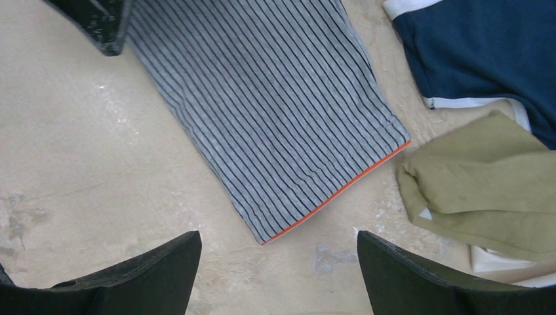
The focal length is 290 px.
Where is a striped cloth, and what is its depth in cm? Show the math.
Pixel: (258, 65)
Edges: (186, 131), (352, 27)
Size in the image = sqrt((352 - 186)^2 + (131 - 27)^2) = 196 px
Real size: about 16.9 cm
Depth = focal length * real size / size in the image = 290 * 16.9 / 196 = 25.0 cm
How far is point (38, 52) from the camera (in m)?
0.23
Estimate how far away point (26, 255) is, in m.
0.25
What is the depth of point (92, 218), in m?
0.25
